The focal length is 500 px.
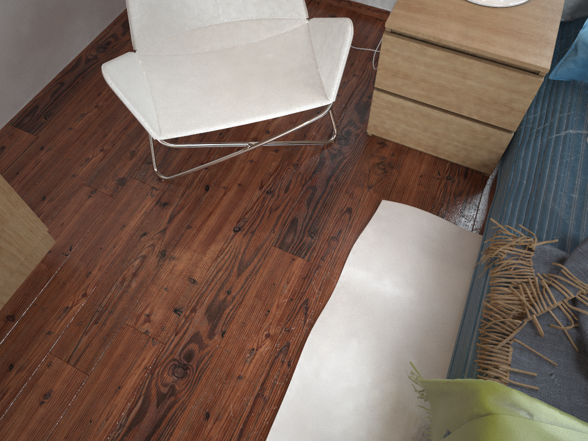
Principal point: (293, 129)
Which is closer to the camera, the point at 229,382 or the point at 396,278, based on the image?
the point at 229,382

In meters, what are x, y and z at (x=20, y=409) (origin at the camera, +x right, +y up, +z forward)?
(-0.68, -0.70, 1.25)

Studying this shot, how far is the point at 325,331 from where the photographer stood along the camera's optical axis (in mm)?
1341

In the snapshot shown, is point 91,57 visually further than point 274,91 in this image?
Yes

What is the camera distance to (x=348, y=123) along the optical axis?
1.80 metres

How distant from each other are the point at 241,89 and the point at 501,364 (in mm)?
962

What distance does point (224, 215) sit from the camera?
158 centimetres

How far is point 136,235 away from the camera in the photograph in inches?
60.7

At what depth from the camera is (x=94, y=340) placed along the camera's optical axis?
135 cm

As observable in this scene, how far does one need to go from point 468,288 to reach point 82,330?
1.07m

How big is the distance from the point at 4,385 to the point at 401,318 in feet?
3.44

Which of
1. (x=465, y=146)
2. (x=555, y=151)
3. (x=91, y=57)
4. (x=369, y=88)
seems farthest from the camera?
(x=91, y=57)

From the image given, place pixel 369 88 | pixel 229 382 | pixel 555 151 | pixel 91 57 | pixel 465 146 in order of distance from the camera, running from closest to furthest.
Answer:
pixel 229 382 → pixel 555 151 → pixel 465 146 → pixel 369 88 → pixel 91 57

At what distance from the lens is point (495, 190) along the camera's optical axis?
1622 millimetres

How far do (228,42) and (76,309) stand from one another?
36.5 inches

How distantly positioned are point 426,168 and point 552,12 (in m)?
0.61

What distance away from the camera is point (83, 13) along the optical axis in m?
1.99

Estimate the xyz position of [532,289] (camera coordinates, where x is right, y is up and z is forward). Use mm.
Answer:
(528, -355, 1112)

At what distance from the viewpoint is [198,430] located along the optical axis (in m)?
1.22

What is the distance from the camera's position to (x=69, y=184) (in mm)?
1658

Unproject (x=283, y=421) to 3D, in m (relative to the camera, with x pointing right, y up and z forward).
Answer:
(-0.02, -0.71, 1.21)

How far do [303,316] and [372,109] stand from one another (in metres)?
0.67
